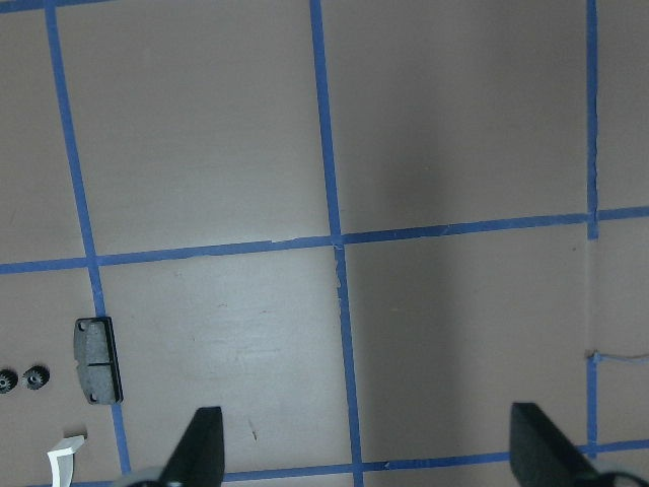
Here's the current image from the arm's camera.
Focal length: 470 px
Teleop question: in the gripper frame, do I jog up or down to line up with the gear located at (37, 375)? Down
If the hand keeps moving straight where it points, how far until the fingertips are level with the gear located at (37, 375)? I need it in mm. About 294mm
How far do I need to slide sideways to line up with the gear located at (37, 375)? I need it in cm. Left 30.4cm
